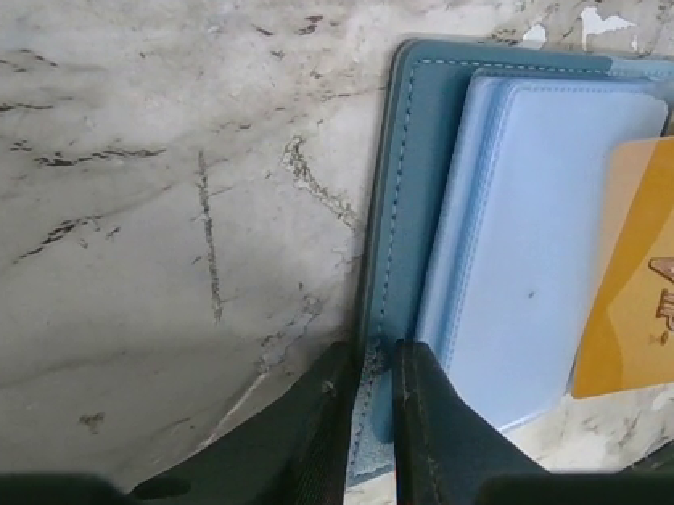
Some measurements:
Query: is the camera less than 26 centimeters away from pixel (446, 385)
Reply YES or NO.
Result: YES.
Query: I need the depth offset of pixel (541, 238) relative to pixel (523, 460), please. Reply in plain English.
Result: Pixel (541, 238) is 7.3 centimeters farther back.
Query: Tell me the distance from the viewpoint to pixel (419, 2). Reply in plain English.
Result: About 12.3 centimeters.
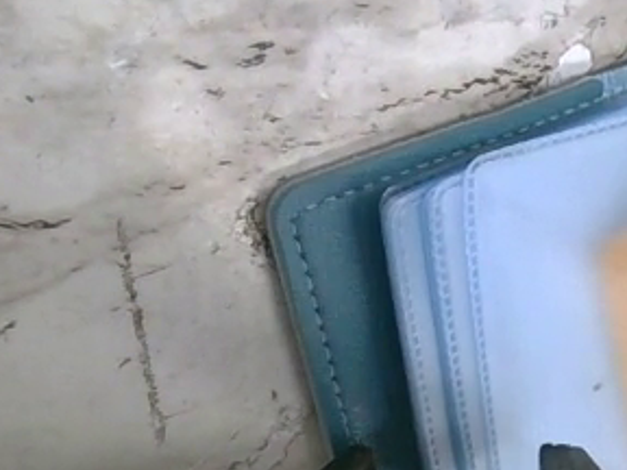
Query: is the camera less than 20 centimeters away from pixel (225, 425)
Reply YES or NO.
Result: YES.
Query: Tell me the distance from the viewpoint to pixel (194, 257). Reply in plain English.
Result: About 12.9 centimeters.
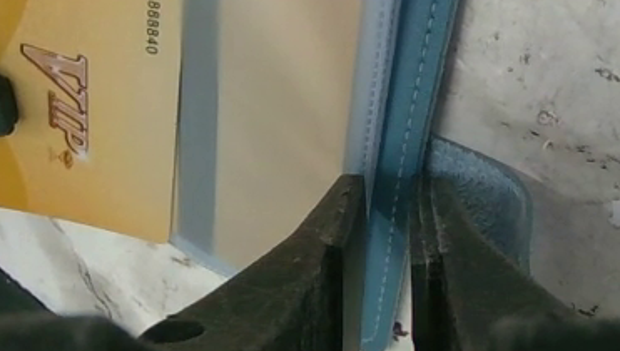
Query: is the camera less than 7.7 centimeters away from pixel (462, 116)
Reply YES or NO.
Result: NO.
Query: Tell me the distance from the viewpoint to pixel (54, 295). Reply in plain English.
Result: About 26.4 centimeters.
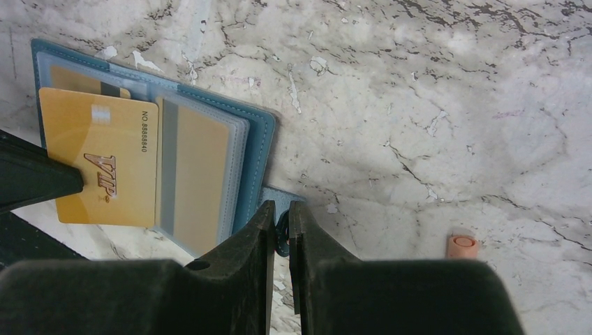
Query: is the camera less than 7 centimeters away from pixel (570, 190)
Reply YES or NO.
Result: NO.
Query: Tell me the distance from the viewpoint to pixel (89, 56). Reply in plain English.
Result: About 17.0 centimeters.
